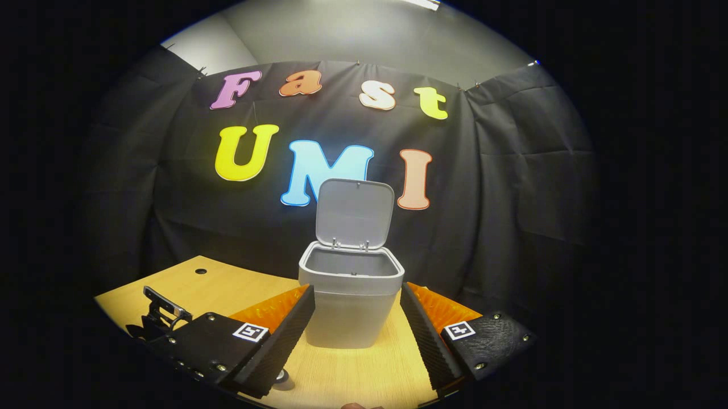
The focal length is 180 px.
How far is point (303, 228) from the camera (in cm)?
72.6
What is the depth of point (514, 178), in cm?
63.0
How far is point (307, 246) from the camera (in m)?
0.733
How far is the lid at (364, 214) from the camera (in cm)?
48.0
